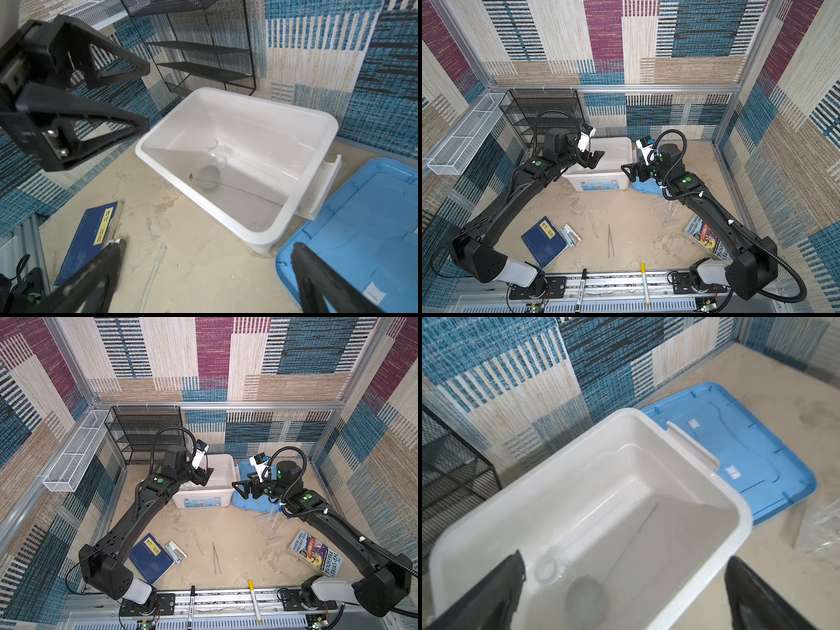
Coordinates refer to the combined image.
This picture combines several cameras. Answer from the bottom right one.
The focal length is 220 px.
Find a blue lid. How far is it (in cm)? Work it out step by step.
Location: (730, 444)
Opposite edges: (679, 392), (791, 505)
Apparent size = √((791 − 679)² + (505 − 392)²) = 159 px
Physical size ≈ 33.9 cm
Distance from the camera = focal length × physical size ÷ apparent size = 220 × 33.9 ÷ 159 = 46.9 cm
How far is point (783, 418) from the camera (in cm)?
51.2
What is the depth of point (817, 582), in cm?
33.4
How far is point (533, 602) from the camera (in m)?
0.367
